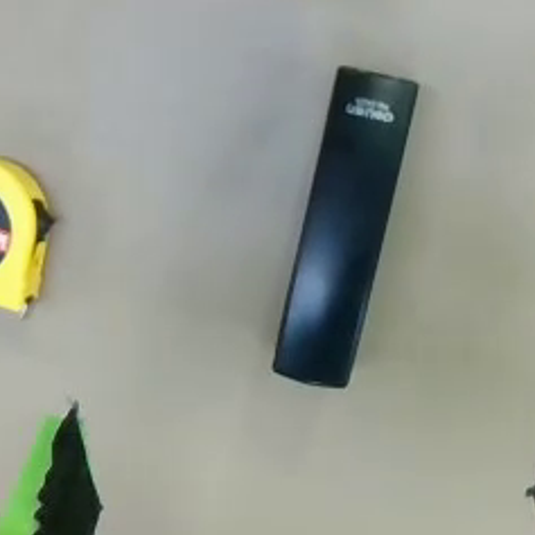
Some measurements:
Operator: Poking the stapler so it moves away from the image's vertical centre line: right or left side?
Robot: left
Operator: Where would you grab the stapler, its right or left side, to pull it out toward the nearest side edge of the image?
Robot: right
